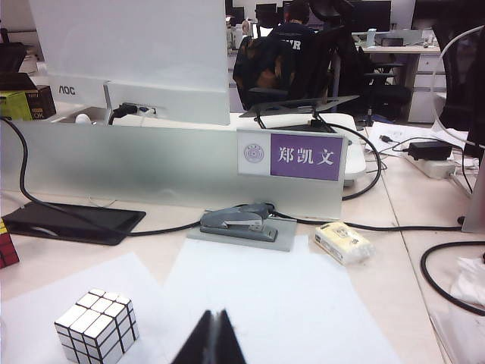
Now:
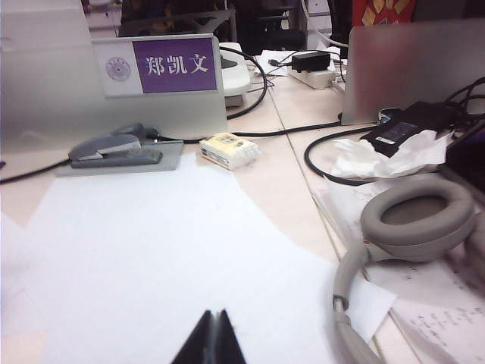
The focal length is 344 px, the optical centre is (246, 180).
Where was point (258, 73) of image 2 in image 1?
[369, 150]
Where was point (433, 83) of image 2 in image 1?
out of view
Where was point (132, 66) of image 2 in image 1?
[266, 152]
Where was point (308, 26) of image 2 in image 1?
[415, 83]
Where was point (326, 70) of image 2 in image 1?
[445, 161]
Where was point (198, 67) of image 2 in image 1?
[325, 160]
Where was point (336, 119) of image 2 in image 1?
[456, 223]
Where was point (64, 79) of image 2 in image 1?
[207, 154]
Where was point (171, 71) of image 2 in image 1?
[299, 160]
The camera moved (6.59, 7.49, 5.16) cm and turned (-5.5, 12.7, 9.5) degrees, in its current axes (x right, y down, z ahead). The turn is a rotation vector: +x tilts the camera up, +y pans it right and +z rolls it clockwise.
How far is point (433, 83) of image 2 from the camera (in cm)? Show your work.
In image 1: out of view, so can't triangulate
Estimated depth ≈ 58.7 cm
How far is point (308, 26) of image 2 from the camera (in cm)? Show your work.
In image 1: (415, 83)
Lens distortion: small
Corrected for the turn = (415, 83) rotated by (5.5, -12.7, -9.5) degrees = (313, 35)
Shift in y = 35 - 26 = 9 px, too small to triangulate
Estimated depth ≈ 358.4 cm
